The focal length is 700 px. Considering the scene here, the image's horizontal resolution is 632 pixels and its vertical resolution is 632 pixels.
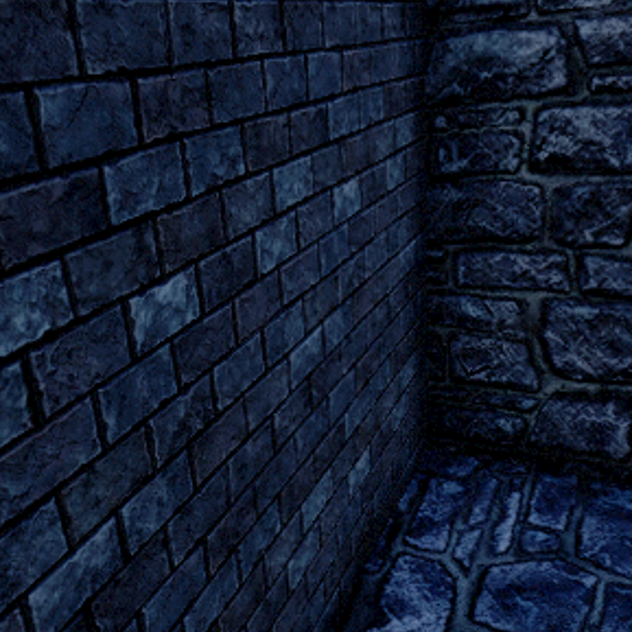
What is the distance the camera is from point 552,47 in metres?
4.07

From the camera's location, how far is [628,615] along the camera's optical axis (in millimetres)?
3685

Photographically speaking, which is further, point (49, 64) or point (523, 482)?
point (523, 482)

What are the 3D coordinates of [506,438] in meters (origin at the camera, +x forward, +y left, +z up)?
(4.99, -1.30, -0.87)

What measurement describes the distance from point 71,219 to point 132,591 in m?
1.11

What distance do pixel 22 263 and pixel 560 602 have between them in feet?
11.2

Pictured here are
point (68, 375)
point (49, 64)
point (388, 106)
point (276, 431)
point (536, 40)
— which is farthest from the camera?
point (536, 40)

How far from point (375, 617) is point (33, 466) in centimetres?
265

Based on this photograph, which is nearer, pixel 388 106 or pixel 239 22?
pixel 239 22

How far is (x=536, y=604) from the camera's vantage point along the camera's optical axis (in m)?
3.77

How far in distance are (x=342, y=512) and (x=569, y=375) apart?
6.25ft

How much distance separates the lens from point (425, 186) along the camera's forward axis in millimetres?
4556

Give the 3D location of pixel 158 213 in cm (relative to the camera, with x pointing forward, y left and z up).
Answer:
(199, 46, 29)

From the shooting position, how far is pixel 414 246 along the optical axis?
4449 mm

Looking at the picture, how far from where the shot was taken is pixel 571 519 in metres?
4.43

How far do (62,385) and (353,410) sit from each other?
2180 mm

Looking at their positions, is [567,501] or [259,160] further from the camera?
[567,501]

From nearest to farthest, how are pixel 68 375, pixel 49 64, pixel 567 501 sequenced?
1. pixel 49 64
2. pixel 68 375
3. pixel 567 501

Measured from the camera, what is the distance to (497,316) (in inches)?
186

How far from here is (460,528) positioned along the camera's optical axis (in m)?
4.39

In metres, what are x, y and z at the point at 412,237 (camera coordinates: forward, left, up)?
(4.39, -0.57, 0.47)

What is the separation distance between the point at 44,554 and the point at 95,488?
0.22 meters

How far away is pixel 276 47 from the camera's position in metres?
2.57
